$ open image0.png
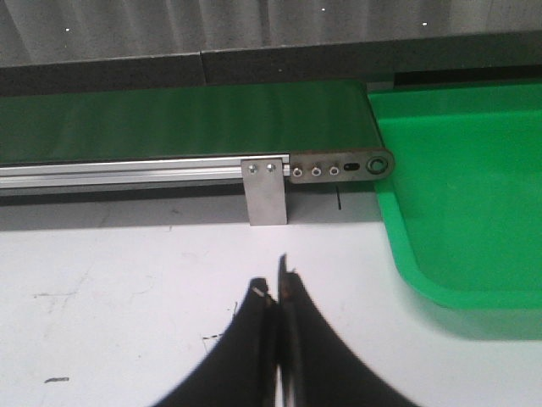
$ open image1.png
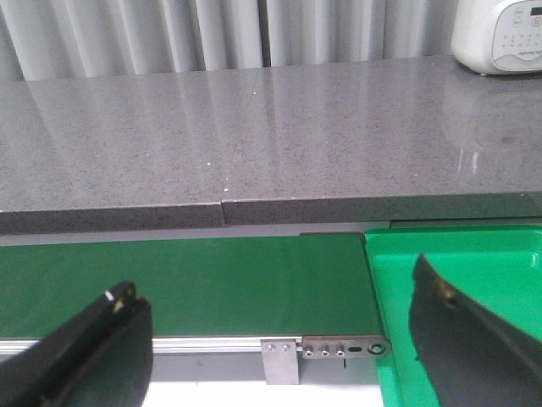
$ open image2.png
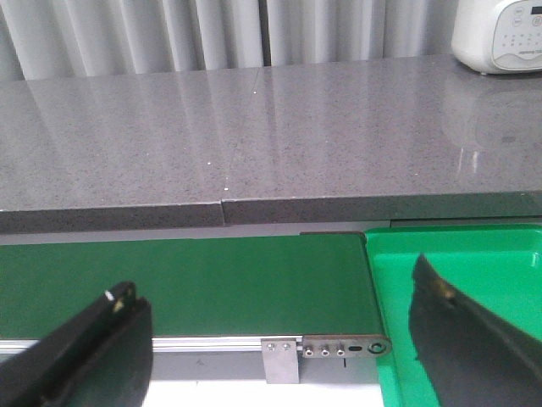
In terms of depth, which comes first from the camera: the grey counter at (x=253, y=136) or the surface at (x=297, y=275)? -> The nearer one is the surface at (x=297, y=275).
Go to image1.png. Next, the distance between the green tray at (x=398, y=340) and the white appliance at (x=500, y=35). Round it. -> My estimate is 0.63 m.
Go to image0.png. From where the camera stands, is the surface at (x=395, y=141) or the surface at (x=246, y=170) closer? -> The surface at (x=246, y=170) is nearer.
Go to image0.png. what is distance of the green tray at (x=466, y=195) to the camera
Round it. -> It's roughly 0.38 m from the lens.
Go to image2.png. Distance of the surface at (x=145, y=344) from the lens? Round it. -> About 0.11 m from the camera.
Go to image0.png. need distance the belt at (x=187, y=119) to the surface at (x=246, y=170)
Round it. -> Around 0.10 m.
